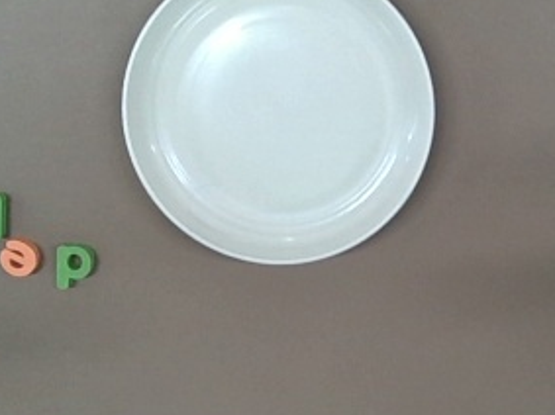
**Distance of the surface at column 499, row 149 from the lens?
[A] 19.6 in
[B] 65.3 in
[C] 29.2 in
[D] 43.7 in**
[A] 19.6 in

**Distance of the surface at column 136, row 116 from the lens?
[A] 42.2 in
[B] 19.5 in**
[B] 19.5 in

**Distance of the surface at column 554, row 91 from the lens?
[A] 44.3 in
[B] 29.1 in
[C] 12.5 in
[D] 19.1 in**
[D] 19.1 in

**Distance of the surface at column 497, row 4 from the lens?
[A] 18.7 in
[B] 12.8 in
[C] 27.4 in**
[A] 18.7 in

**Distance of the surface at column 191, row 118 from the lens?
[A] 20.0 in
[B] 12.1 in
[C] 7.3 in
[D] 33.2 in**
[A] 20.0 in

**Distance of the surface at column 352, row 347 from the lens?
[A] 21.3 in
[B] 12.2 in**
[A] 21.3 in

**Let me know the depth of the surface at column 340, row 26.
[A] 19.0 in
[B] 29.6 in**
[A] 19.0 in

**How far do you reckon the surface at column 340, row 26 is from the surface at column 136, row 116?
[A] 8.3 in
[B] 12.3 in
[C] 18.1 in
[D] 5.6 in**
[D] 5.6 in

